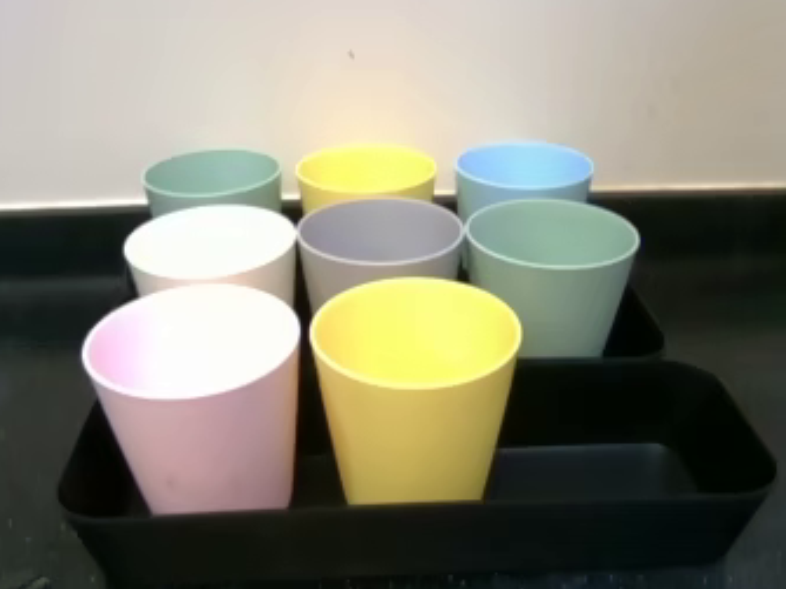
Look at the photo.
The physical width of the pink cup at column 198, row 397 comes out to 6 cm.
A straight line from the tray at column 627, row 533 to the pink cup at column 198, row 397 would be 16 cm long.
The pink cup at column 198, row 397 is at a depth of 24 cm.
